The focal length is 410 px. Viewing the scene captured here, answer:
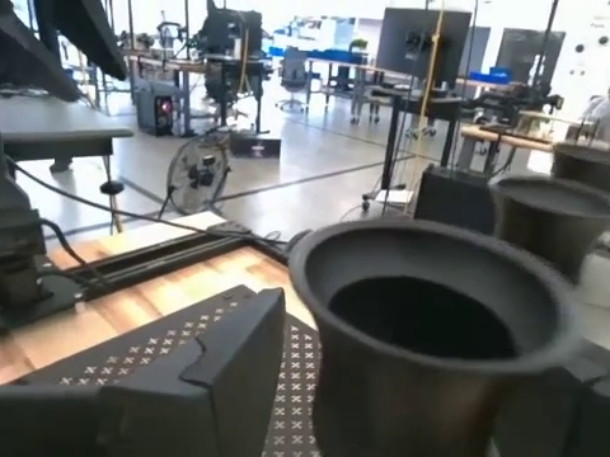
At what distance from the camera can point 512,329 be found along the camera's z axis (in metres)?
0.08

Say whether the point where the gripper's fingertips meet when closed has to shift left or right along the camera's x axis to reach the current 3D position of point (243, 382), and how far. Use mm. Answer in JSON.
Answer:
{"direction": "left", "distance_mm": 29}

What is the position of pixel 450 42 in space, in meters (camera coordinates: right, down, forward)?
(0.901, -1.150, 2.478)

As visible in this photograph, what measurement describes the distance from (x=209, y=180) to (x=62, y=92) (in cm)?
284.9

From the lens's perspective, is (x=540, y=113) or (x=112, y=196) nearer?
(x=112, y=196)

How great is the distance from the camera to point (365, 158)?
16.242ft

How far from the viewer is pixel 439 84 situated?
2.59 metres

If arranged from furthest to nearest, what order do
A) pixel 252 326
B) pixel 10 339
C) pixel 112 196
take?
pixel 112 196
pixel 10 339
pixel 252 326

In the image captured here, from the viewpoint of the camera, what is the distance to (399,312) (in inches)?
3.66

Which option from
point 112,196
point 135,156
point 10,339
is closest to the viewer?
point 10,339

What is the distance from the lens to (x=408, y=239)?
0.09 metres

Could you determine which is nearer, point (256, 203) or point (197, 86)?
point (256, 203)

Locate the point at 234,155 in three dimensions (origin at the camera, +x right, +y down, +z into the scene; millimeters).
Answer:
(-766, -803, 4612)

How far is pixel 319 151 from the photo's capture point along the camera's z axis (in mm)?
5061

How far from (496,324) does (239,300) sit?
341mm

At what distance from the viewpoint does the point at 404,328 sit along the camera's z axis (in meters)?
0.09

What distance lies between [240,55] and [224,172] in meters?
2.19

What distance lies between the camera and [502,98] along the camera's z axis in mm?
2802

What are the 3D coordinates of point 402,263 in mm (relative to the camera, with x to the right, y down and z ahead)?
(22, 8, 91)

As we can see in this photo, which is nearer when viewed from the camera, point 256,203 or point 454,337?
point 454,337

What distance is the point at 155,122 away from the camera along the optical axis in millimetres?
4936

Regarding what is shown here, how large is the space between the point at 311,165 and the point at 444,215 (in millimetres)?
2195

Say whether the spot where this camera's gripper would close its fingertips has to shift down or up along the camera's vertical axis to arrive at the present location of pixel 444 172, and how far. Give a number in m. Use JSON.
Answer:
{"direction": "up", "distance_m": 0.379}

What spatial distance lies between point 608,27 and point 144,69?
17.454 ft

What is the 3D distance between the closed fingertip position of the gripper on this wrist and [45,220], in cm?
54.8

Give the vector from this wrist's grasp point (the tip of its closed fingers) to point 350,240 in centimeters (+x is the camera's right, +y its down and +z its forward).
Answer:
(-0.9, -1.7, -2.3)

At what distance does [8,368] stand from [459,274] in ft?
1.85
